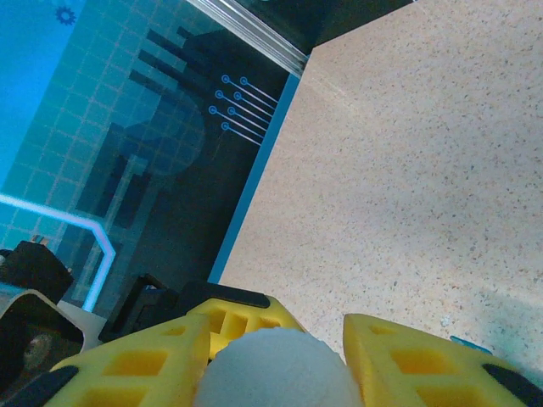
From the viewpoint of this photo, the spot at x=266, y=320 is 13 cm away.
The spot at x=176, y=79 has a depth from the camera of 67 cm.
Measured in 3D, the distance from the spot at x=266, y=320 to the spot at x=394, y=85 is 43 cm.
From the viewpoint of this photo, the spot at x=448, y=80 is 39 cm away.
